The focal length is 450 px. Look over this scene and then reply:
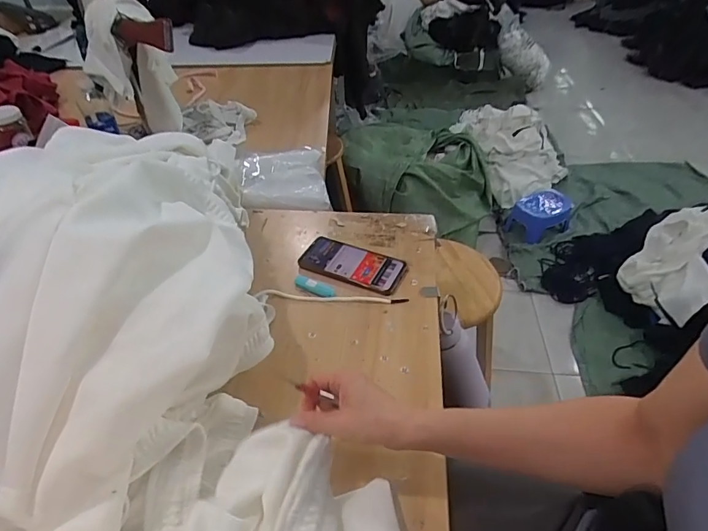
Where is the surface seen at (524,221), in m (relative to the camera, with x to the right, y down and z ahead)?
(0.730, -0.188, 1.929)

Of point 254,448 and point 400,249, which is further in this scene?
point 400,249

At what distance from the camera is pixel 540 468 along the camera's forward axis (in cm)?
38.4

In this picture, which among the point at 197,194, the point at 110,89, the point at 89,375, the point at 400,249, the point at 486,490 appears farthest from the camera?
the point at 110,89

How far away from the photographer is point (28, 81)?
49.24 inches

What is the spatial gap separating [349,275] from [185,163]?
0.938ft

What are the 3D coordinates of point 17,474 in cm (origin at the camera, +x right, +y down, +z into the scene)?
(-26.7, 16.6, 35.7)

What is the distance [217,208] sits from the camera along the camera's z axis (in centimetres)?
59.9

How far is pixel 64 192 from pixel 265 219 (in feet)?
1.393

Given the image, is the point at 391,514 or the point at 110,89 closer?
the point at 391,514

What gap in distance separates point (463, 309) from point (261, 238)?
1.432 ft

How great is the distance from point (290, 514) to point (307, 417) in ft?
0.275

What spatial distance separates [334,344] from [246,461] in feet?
0.716

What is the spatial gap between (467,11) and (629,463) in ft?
8.994

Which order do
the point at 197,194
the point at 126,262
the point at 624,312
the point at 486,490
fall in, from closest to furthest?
1. the point at 126,262
2. the point at 486,490
3. the point at 197,194
4. the point at 624,312

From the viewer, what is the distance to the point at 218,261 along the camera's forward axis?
1.646 feet

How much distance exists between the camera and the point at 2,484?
13.85 inches

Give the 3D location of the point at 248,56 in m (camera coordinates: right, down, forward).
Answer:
(-0.405, -0.807, 1.731)

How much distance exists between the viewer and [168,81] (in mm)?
1001

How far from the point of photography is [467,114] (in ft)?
8.961

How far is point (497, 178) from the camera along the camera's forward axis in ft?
6.815

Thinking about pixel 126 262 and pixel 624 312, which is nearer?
pixel 126 262

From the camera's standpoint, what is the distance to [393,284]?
0.684 meters
